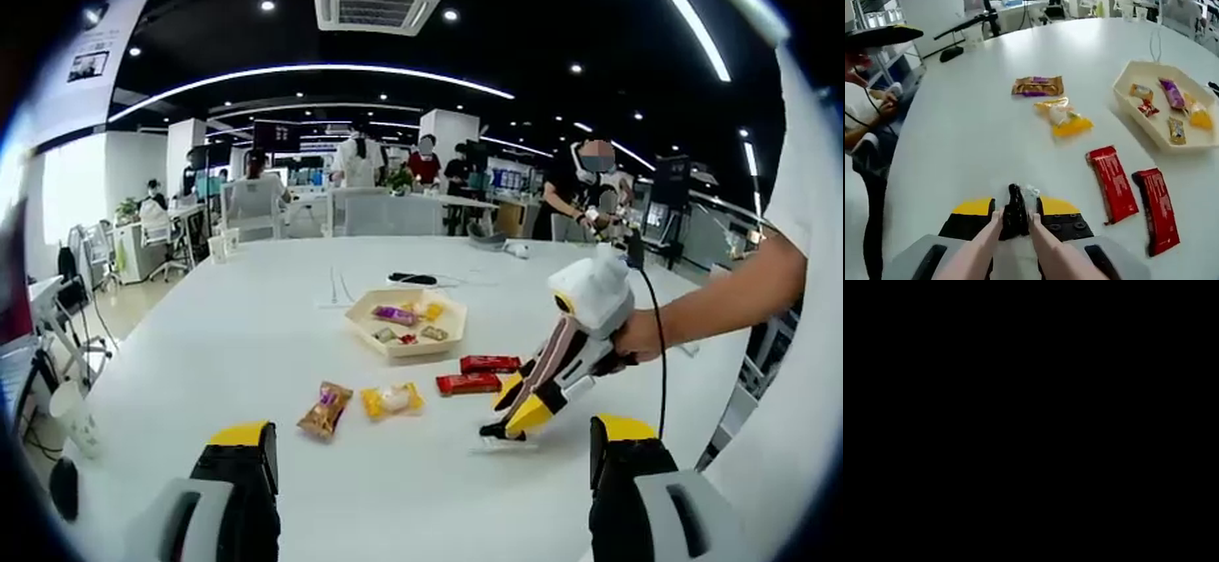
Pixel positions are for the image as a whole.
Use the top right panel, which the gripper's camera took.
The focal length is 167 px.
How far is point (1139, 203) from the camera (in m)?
0.116
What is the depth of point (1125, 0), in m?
1.998
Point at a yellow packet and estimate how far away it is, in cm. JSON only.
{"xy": [1063, 118], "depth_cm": 19.9}
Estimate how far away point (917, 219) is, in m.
0.150
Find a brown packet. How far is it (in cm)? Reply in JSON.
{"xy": [1037, 86], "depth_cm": 26.3}
